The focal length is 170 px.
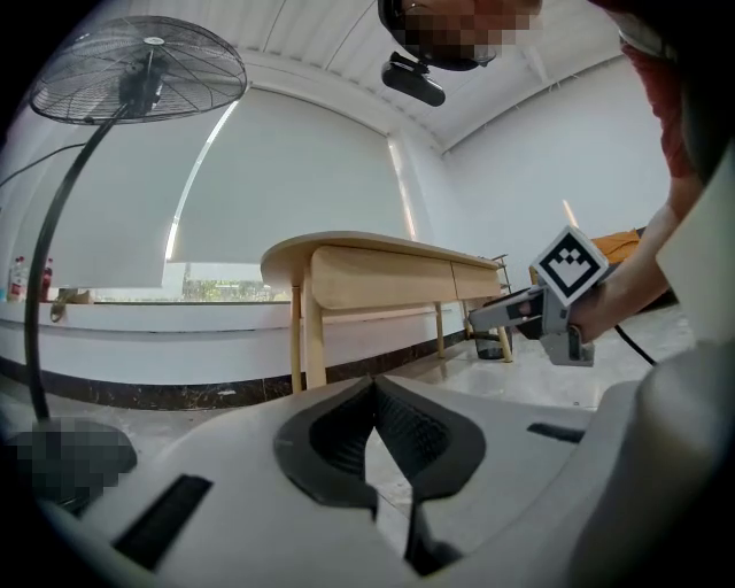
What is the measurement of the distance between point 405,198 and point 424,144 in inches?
51.04

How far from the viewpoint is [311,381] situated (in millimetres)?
262

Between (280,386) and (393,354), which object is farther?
(393,354)

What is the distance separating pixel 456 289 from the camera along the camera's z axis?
18.79 inches

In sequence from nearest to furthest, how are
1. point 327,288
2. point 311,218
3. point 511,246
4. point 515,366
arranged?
point 327,288 < point 515,366 < point 311,218 < point 511,246

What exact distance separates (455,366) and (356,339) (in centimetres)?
51.3

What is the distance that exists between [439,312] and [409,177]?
4.949 ft

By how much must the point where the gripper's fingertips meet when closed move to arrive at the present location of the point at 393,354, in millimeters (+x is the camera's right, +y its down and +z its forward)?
(129, 302, 812)

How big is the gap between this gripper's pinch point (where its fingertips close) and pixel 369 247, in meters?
0.261

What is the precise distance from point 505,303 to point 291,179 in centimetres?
132.3

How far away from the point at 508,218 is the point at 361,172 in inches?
71.31

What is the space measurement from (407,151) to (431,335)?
6.511 feet

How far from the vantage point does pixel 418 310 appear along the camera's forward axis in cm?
111.2

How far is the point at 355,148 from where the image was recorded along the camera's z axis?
145.0cm

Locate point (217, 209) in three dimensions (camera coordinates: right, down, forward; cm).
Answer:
(-82.6, -44.3, 71.8)

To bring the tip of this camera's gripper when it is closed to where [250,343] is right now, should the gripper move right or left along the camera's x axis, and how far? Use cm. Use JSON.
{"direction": "left", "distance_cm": 44.9}

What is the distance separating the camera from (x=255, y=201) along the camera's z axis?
84.9 centimetres

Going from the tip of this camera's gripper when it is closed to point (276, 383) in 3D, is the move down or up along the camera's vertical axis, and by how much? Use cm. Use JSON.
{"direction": "down", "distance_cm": 30.7}

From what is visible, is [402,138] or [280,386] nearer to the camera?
[280,386]

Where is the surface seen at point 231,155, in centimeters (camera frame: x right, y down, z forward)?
(-89.9, -88.6, 78.0)

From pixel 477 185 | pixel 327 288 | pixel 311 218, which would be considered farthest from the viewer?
pixel 477 185

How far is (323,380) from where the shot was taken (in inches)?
10.69

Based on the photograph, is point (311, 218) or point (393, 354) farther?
point (311, 218)

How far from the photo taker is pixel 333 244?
300 mm

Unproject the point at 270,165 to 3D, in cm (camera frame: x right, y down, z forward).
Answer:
(-66.4, -84.5, 93.1)

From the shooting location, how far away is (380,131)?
1.768 meters

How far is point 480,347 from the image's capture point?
822 mm
